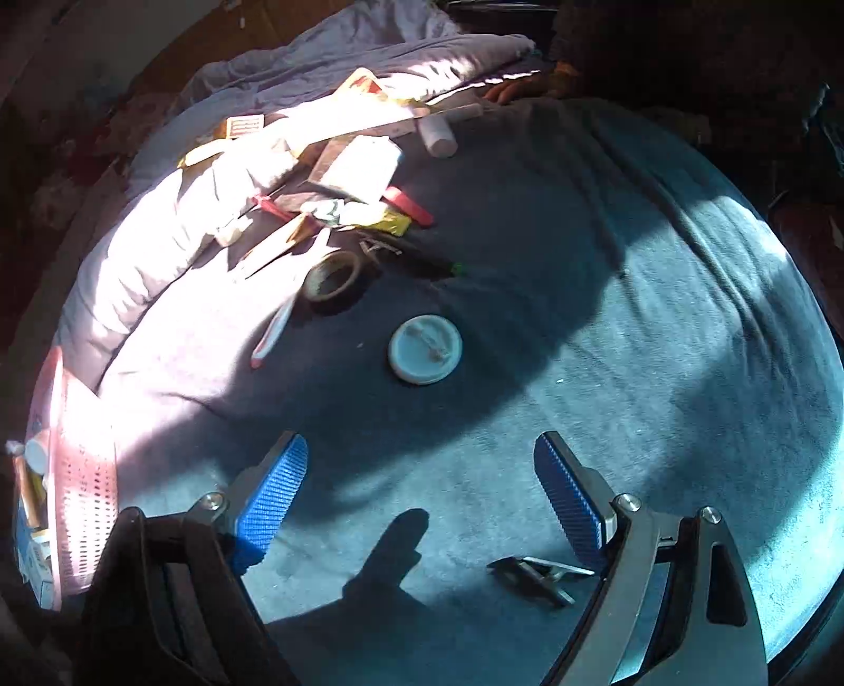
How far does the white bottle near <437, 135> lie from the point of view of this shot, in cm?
~27.0 centimetres
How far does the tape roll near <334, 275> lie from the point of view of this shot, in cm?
~24.7 centimetres
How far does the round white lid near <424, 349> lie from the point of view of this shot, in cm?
~19.4 centimetres
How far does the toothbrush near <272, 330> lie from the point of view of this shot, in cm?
~23.1 centimetres
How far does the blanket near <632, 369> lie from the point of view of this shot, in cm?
~16.0 centimetres
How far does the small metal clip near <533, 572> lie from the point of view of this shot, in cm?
~12.9 centimetres
